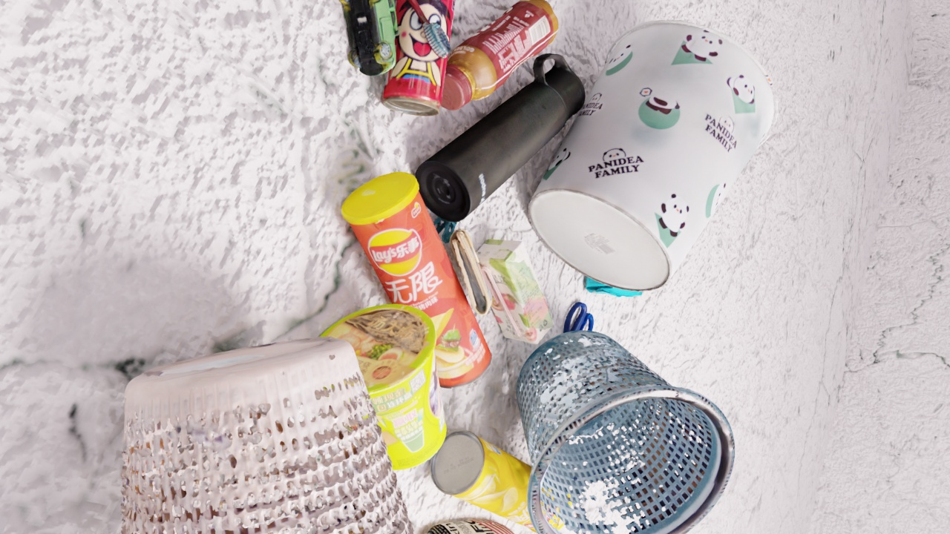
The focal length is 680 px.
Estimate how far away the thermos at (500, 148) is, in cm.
72.2
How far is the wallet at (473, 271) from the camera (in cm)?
68.4
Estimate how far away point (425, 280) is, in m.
0.612
